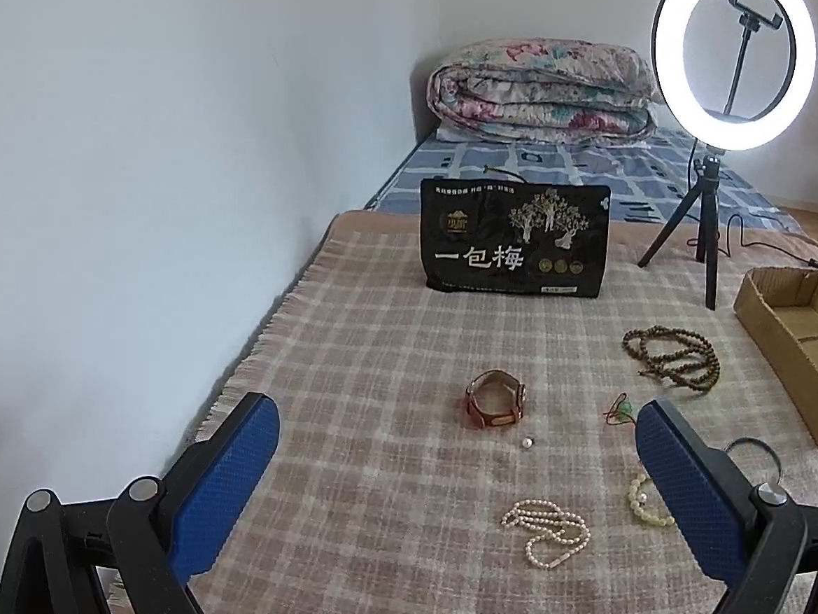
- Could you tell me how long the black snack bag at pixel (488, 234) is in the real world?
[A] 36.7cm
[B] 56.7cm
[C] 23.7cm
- [C] 23.7cm
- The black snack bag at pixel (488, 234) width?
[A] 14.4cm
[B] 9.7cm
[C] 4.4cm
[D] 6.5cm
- [A] 14.4cm
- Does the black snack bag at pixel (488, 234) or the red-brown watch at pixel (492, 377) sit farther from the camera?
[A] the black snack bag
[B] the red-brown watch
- [A] the black snack bag
